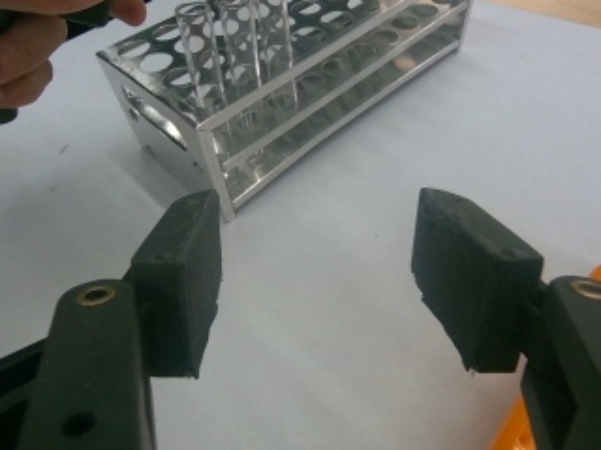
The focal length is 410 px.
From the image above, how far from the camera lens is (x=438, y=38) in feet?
1.029

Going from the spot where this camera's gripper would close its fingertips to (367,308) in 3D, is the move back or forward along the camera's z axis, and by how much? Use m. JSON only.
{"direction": "forward", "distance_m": 0.092}

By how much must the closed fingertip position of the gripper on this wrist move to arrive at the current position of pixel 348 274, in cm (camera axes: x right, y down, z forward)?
(2.0, 2.0, 10.4)

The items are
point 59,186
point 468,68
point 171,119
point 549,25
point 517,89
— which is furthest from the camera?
point 549,25

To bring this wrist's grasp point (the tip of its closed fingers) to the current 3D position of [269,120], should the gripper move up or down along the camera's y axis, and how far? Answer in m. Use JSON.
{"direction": "up", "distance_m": 0.065}

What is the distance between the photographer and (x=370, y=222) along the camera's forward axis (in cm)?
23.6

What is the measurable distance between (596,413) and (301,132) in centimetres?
22.0

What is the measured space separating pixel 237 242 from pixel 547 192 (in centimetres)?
18.3

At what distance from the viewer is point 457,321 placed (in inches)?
3.48

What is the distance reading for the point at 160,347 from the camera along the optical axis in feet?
0.251

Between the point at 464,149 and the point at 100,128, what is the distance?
26.3 centimetres

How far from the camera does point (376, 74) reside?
284mm

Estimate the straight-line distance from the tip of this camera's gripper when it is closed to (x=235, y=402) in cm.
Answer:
10.6

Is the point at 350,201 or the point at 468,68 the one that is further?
the point at 468,68

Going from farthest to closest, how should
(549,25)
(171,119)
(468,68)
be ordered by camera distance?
(549,25) → (468,68) → (171,119)

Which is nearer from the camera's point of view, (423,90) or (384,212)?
(384,212)

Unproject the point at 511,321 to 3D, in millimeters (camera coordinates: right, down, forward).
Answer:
(41, 19, 79)

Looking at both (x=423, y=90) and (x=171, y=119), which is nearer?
(x=171, y=119)

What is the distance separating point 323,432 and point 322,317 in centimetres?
5.2

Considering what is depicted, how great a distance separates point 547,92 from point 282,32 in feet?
0.684

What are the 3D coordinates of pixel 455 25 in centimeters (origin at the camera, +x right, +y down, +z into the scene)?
(11.8, -15.3, 31.3)

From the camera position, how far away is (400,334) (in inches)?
7.67

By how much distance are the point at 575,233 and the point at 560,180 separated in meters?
0.039

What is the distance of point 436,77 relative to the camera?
31.6cm

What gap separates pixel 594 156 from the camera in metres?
0.256

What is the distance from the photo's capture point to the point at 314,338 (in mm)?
197

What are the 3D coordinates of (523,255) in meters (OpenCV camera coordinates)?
(0.040, 0.006, 0.075)
